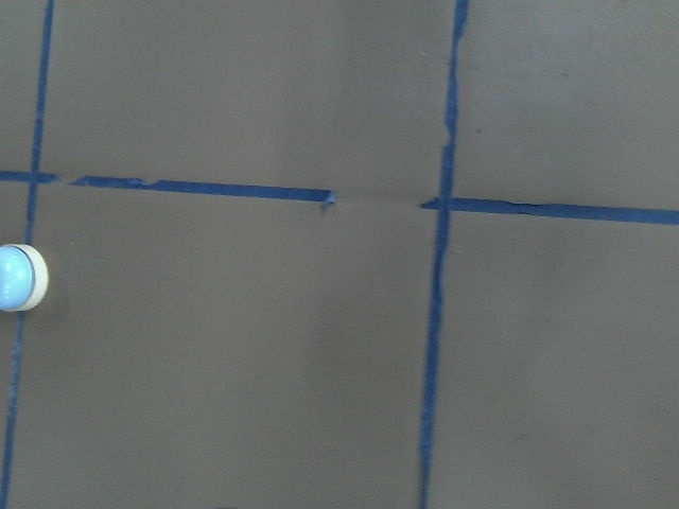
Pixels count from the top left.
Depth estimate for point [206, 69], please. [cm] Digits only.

43.7

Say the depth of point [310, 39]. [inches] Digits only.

16.3

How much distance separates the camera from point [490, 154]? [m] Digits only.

0.377

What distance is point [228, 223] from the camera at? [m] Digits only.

0.427

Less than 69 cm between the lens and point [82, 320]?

yes

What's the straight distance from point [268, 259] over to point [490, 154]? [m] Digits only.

0.198

